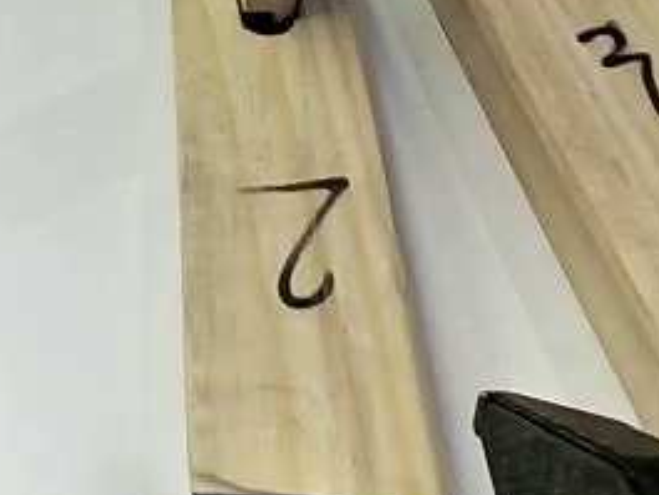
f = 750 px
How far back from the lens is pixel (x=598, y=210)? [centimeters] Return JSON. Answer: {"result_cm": 13.4}
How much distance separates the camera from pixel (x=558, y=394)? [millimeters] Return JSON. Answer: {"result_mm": 135}
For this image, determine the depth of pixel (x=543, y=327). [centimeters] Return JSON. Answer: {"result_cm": 14.3}
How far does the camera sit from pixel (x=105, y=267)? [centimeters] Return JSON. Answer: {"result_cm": 14.4}
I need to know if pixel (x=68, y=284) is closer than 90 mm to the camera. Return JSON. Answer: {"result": false}
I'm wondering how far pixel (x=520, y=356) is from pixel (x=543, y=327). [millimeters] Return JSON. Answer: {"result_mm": 8}
